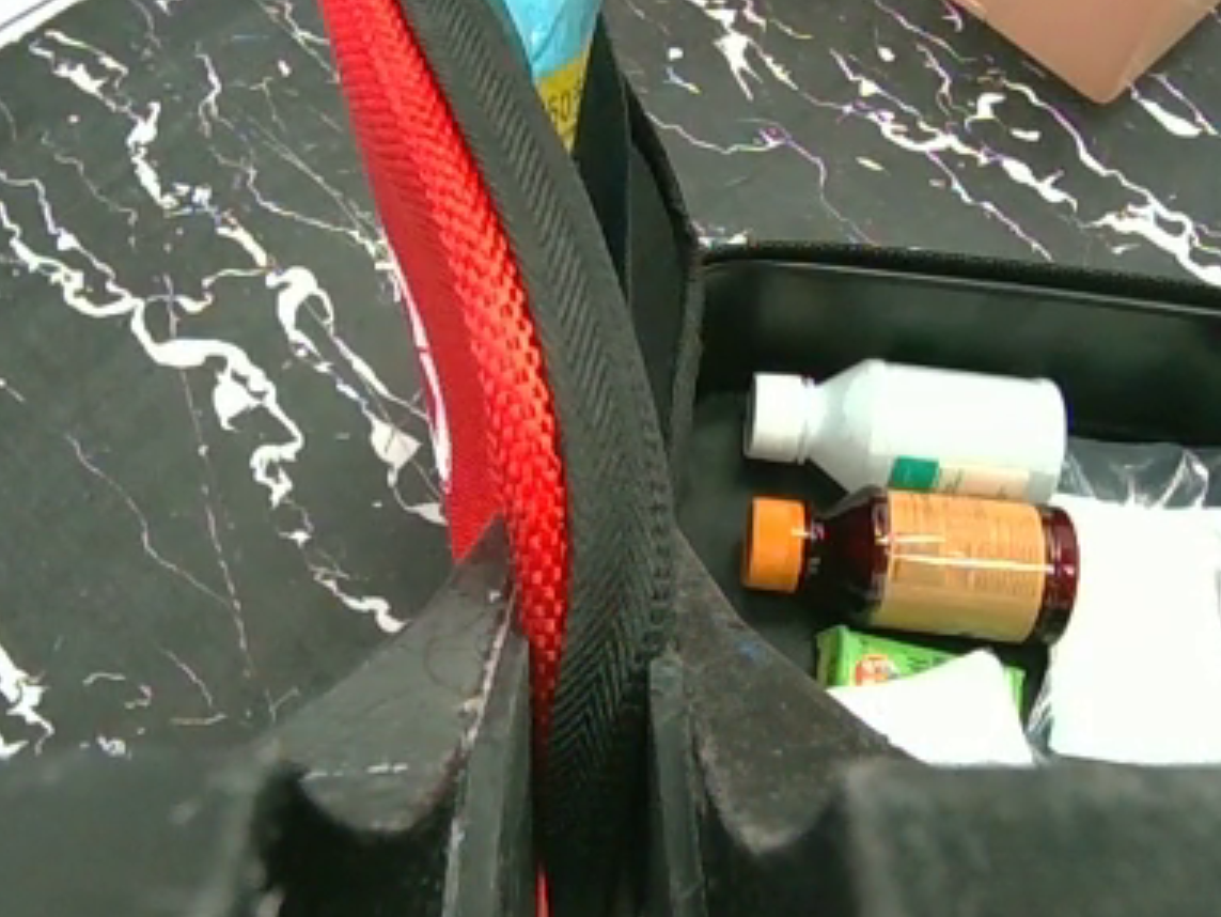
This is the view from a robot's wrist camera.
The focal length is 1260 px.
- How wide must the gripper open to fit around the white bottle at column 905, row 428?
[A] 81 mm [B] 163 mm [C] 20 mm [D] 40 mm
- D
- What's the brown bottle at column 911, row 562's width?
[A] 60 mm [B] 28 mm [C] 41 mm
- C
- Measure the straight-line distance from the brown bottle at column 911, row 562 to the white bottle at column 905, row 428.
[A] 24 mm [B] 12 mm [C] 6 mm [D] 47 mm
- D
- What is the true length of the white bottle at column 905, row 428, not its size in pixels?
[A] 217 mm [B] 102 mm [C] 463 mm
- B
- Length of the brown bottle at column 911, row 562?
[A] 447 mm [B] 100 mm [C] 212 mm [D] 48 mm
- B
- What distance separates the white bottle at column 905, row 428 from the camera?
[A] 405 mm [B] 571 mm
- A
